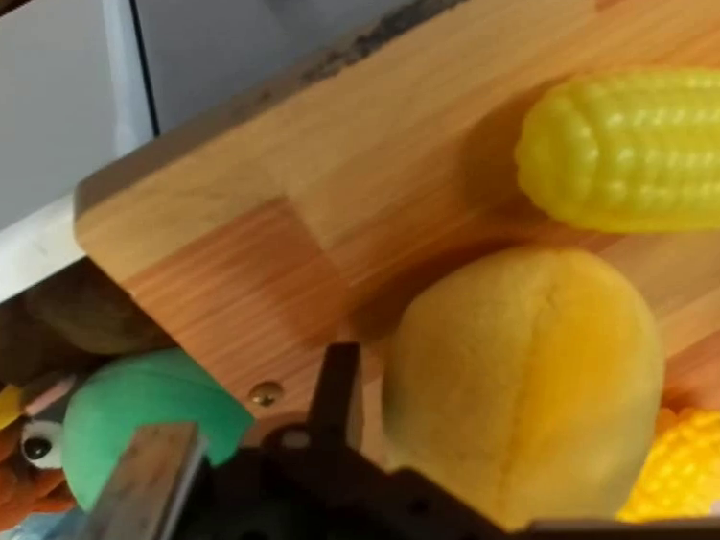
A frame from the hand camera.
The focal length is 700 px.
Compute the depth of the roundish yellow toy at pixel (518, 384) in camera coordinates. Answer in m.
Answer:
0.139 meters
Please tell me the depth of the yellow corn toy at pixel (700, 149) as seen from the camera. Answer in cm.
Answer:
13.7 centimeters
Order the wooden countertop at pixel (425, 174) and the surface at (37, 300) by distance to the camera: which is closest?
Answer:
the wooden countertop at pixel (425, 174)
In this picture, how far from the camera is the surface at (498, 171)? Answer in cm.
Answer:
15.6 centimeters
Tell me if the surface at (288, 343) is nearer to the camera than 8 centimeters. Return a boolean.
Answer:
false
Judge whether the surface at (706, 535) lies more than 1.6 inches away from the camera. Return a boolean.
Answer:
true
